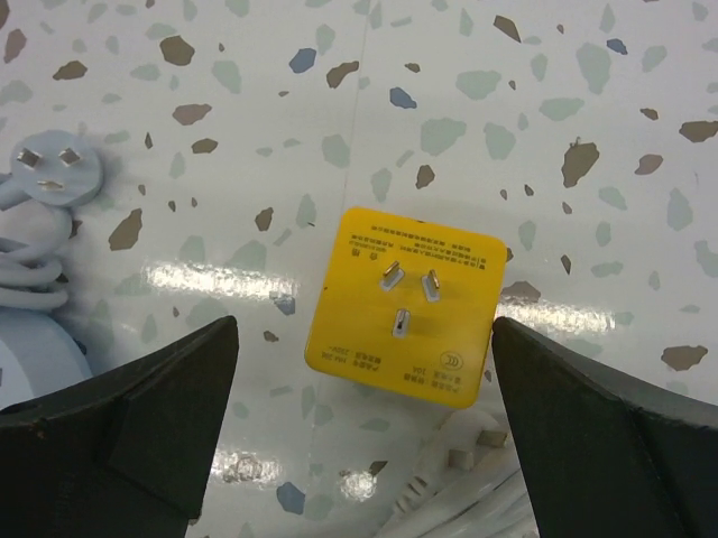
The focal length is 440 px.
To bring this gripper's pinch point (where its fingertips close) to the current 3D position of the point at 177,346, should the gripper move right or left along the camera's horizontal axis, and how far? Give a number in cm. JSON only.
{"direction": "left", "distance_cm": 4.8}

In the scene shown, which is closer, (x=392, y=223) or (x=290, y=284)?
(x=392, y=223)

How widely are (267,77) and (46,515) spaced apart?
0.217 m

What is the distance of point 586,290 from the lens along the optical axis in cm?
20.3

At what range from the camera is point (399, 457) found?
7.94 inches

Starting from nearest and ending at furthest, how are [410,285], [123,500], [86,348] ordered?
[123,500], [410,285], [86,348]

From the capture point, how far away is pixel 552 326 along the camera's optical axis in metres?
0.203

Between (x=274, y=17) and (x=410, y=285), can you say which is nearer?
(x=410, y=285)

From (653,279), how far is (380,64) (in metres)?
0.169

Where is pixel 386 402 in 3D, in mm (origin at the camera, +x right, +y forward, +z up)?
(9, 205, -59)

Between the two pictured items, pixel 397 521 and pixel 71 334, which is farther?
pixel 71 334

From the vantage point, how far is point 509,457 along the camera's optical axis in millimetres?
158

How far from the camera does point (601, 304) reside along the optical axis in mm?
202

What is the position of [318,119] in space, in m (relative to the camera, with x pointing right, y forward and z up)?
(-0.026, 0.226, 0.080)

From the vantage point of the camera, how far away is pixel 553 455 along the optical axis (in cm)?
10.1

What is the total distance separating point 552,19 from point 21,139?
29.0 cm

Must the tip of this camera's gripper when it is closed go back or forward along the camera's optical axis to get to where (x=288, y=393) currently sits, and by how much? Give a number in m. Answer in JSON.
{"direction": "forward", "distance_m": 0.060}

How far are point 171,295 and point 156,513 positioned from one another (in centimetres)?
14.4

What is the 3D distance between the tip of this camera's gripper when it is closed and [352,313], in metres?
0.007

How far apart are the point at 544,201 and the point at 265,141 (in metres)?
0.142

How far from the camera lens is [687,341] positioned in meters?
0.197

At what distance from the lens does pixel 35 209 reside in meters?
0.234

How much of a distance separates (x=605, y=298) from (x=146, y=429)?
0.193 metres

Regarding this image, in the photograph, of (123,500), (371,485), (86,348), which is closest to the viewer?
(123,500)

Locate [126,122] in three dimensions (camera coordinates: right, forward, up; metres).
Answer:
(-0.130, 0.236, 0.083)

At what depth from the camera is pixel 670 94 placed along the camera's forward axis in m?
0.211

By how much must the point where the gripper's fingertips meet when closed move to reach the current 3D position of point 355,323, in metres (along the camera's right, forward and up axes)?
(-0.003, 0.001, 0.002)
